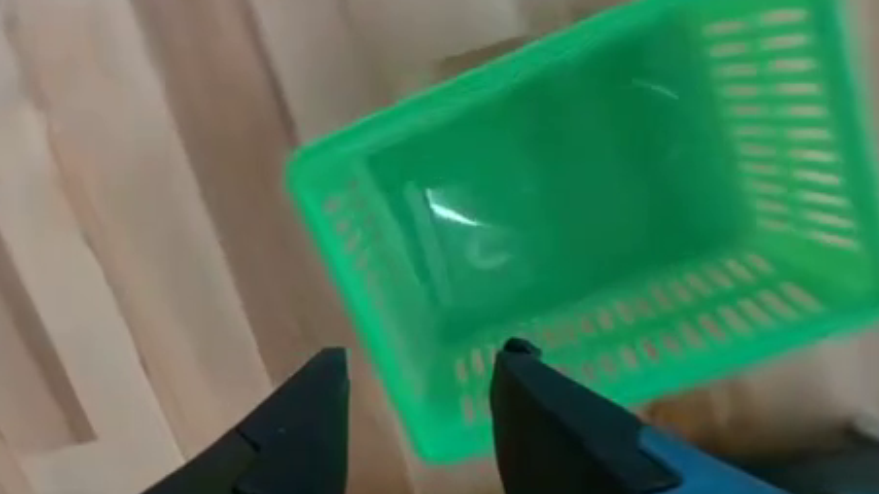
TCP approach offset of the green basket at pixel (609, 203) (cm) = 13.3
the green basket lateral side vs the fingertips = right
